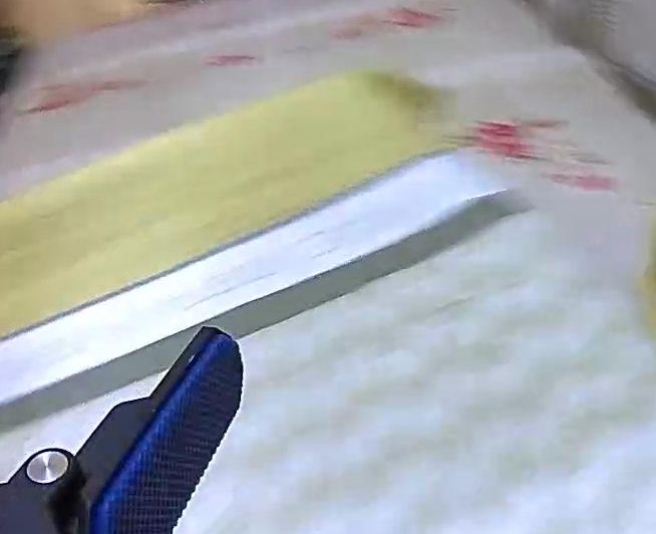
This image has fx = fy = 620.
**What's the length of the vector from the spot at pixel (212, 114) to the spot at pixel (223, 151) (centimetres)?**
Around 122.8 cm, point to point.

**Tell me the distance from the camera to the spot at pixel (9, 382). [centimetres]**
It's about 31.8 cm away.

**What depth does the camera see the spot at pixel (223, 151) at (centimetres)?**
The depth is 40.0 cm.

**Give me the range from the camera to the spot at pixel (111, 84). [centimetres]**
It's 186.1 cm away.

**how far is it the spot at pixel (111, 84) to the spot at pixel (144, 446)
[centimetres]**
approx 199.3 cm

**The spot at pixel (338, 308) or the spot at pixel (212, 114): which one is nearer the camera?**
the spot at pixel (338, 308)

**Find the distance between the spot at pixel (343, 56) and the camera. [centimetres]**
It's about 166.9 cm away.

